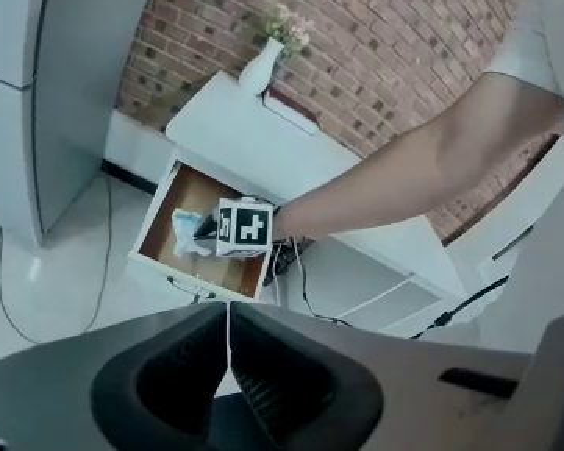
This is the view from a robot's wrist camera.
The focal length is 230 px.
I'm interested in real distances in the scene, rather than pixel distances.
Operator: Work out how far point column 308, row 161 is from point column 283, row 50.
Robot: 46.1 cm.
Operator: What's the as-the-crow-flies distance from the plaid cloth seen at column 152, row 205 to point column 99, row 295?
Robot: I can't find the plaid cloth in this picture.
